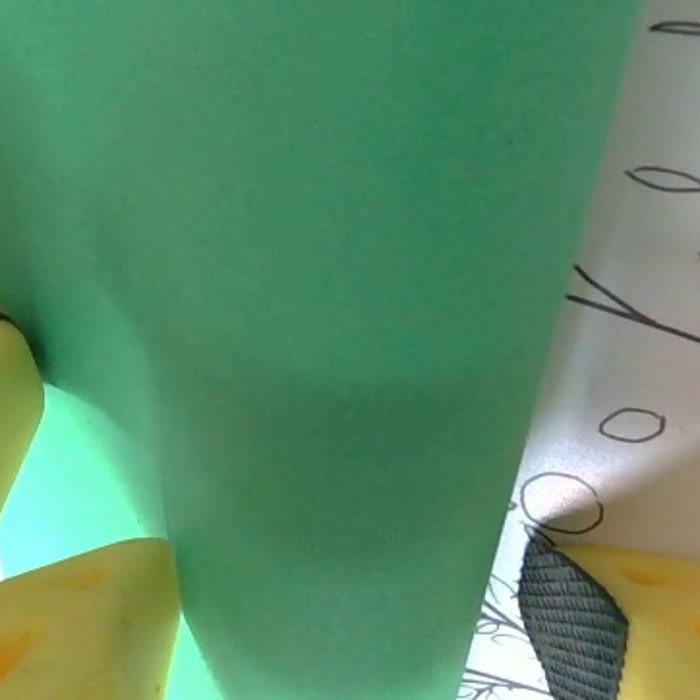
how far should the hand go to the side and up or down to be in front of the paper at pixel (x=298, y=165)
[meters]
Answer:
left by 0.007, up by 0.053
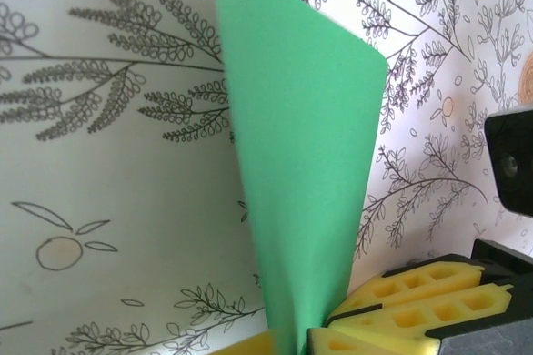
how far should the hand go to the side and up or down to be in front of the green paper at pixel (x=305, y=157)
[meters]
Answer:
right by 0.001, up by 0.042
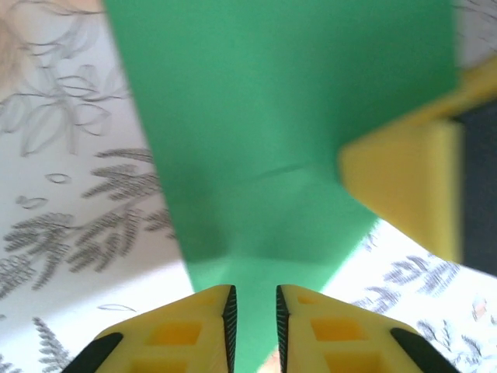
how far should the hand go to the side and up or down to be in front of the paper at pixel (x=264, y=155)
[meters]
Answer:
right by 0.003, up by 0.034
